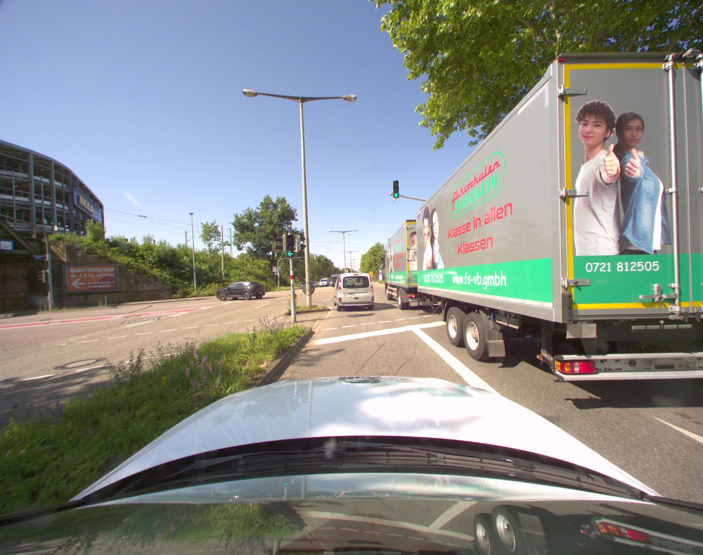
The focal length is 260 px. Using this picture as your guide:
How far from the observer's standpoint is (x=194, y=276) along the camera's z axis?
34.4 m

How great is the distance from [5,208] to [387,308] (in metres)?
79.6

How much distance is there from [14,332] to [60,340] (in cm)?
518

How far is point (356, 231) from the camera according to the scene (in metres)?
49.0

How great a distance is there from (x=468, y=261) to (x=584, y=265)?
6.97ft

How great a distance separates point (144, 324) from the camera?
11674mm

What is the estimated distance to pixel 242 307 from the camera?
16899 millimetres

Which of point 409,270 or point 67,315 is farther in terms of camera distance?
point 67,315

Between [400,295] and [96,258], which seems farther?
[96,258]

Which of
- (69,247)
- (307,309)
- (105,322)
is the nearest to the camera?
(307,309)

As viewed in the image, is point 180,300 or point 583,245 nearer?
point 583,245

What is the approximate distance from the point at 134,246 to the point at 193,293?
9404 mm

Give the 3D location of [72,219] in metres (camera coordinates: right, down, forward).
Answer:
(-63.85, -12.60, 59.10)

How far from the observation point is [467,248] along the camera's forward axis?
4.64 metres

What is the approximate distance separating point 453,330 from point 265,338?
415cm

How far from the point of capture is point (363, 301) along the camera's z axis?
11.8 meters

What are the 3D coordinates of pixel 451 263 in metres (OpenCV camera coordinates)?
(2.05, -0.26, 5.69)

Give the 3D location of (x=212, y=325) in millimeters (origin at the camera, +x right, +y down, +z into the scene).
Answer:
(-5580, 1887, 10214)

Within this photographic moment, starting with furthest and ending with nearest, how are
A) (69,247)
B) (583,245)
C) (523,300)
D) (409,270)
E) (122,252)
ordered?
(122,252) → (69,247) → (409,270) → (523,300) → (583,245)

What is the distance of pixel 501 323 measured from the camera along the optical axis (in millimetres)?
4123

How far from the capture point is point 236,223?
56.6 metres

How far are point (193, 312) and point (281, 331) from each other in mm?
12541

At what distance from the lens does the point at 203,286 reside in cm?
3356
